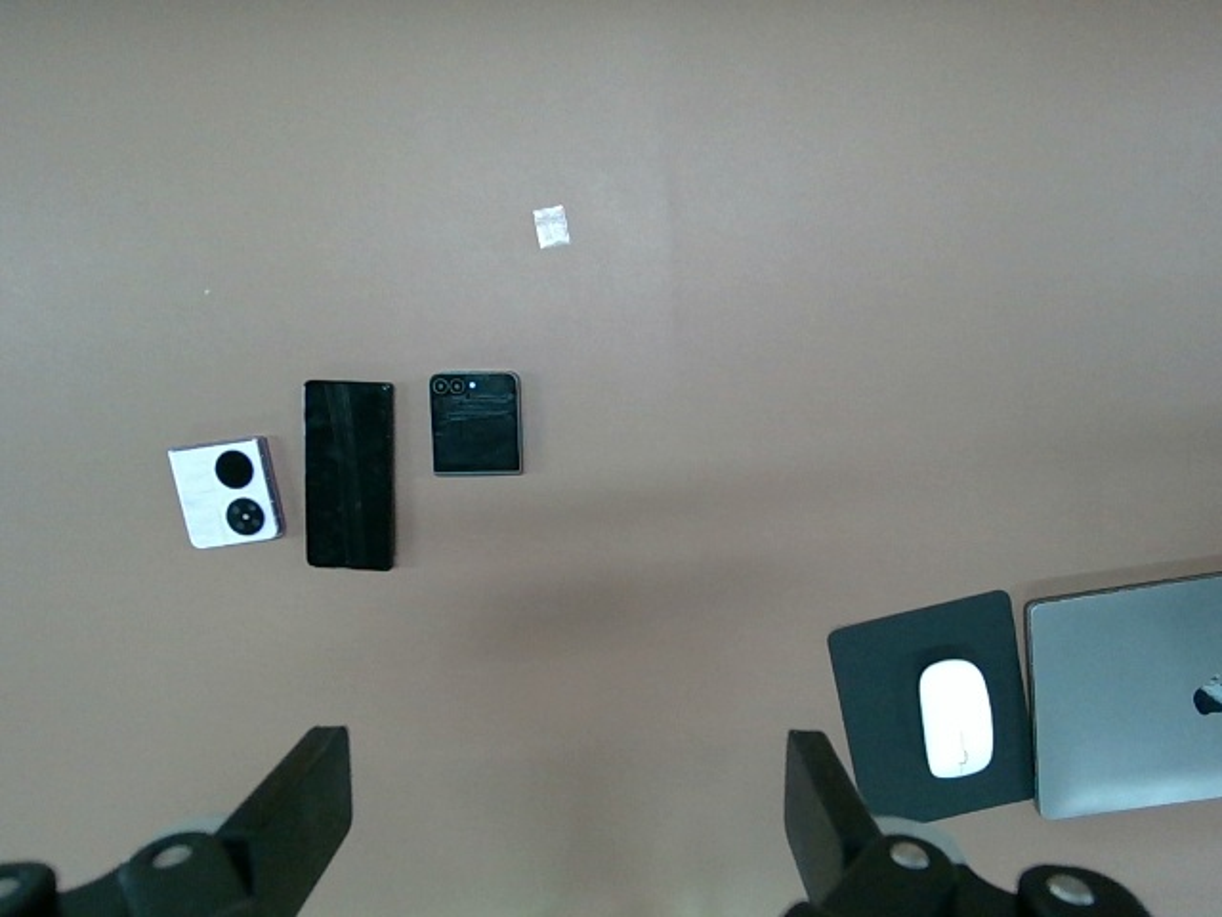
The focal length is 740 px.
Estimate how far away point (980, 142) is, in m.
0.573
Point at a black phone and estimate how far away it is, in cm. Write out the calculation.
Location: (350, 415)
Endpoints: (348, 382), (351, 565)
Size in the image = √((351 − 348)² + (565 − 382)²) = 183 px
Physical size ≈ 15.2 cm
Distance from the camera = focal length × physical size / size in the image = 740 × 15.2 / 183 = 61.5 cm
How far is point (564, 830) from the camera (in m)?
0.677
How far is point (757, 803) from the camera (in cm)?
67.4
